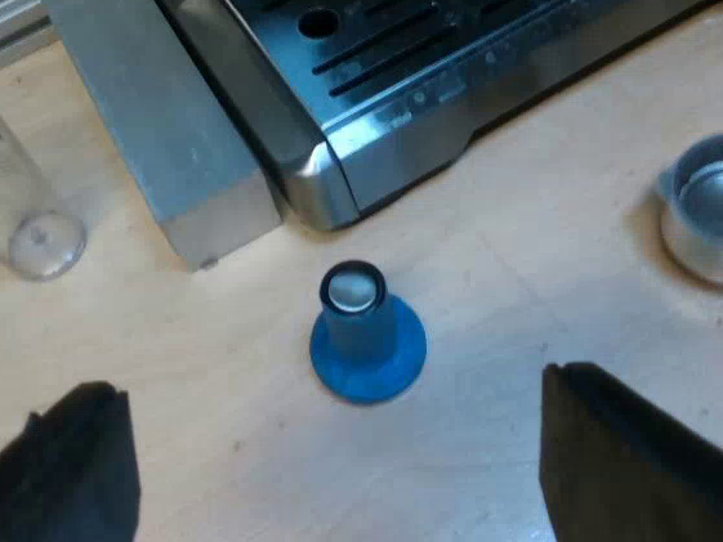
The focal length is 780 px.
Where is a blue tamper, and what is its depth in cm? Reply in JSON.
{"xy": [365, 339], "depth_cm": 30.0}
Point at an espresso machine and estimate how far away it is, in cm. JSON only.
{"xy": [272, 120], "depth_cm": 34.8}
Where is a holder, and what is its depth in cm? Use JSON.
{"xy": [701, 207], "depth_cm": 34.3}
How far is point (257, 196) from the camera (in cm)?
35.4
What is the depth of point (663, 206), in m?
0.360
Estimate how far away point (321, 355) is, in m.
0.336
